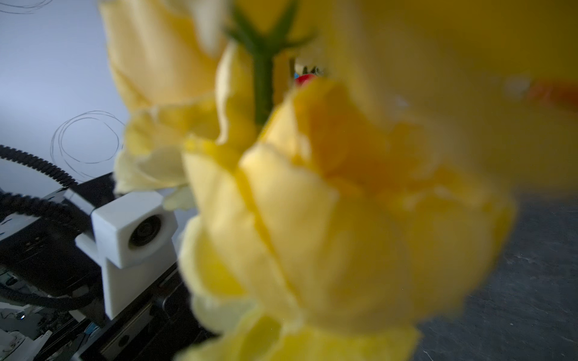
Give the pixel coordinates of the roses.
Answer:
[328,219]

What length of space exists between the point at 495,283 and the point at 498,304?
3.5 cm

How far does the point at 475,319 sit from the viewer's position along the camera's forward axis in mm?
311

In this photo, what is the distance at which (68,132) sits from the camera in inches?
22.33

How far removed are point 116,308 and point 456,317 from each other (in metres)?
0.451

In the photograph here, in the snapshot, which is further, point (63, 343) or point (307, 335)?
point (63, 343)

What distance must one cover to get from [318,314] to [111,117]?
2.555 feet

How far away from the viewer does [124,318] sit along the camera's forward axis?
0.124 m

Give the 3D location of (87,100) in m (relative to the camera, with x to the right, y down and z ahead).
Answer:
(-0.554, -0.209, 0.571)

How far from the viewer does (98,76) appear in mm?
573

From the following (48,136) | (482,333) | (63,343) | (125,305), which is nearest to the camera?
(125,305)

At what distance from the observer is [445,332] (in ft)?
1.037

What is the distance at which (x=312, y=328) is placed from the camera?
0.066 m

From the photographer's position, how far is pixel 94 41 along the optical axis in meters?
0.559

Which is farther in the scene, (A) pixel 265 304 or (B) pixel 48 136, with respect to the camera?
(B) pixel 48 136

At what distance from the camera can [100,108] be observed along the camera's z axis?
58.5 cm

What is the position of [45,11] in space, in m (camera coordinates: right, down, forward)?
(-0.606, -0.400, 0.514)

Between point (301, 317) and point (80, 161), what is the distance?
802 mm
